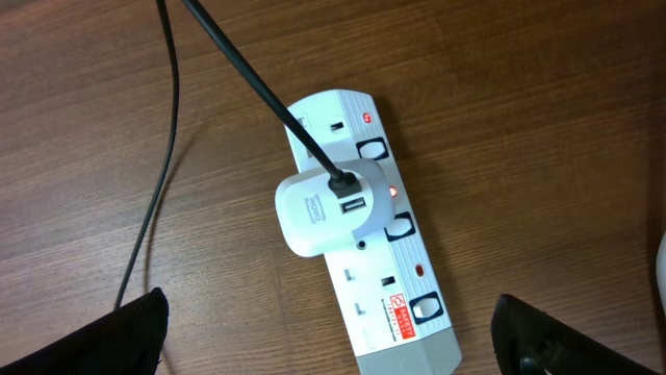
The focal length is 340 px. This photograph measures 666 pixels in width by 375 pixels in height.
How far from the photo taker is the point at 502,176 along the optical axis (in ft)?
0.790

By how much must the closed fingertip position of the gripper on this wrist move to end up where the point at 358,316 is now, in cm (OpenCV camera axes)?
(1.9, 4.9, 12.4)

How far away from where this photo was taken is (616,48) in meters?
0.241

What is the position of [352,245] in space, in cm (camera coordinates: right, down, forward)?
(1.5, 3.8, 22.2)

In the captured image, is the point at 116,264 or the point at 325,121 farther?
the point at 116,264

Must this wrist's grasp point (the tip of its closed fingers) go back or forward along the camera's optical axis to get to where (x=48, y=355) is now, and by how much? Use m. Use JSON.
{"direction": "back", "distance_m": 0.035}

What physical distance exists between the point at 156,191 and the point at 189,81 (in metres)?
0.095

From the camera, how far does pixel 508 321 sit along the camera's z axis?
8.7 centimetres

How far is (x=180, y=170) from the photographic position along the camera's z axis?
274 millimetres

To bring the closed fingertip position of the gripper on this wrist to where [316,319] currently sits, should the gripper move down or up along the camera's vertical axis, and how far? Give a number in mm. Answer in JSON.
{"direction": "down", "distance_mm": 62}

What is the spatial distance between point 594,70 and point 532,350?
251 mm

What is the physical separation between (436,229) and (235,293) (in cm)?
15.7

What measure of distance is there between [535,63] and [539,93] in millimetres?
23

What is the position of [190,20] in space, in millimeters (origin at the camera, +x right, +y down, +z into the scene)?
(-119, -143, 289)

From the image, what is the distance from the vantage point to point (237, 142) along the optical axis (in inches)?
10.63

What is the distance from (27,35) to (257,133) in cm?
24.5

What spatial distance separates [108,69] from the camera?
11.56 inches

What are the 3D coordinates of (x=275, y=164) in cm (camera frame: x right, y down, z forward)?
(-4.2, -1.8, 26.4)

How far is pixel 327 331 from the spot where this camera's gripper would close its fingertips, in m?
0.165

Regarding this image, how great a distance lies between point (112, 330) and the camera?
0.072 metres

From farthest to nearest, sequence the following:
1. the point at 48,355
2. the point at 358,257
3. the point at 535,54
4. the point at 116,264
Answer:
the point at 116,264 → the point at 535,54 → the point at 358,257 → the point at 48,355

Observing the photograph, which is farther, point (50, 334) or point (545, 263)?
point (50, 334)

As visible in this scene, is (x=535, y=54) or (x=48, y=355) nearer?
(x=48, y=355)

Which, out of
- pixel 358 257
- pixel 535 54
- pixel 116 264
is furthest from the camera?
pixel 116 264

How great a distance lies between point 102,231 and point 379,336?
0.235 metres

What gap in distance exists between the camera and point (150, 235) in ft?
0.888

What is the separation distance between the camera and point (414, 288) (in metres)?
0.218
